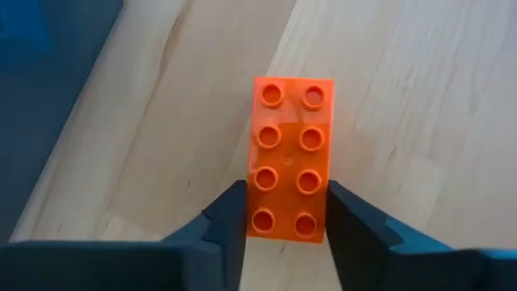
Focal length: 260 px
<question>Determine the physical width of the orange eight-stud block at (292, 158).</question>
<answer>3.1 cm.</answer>
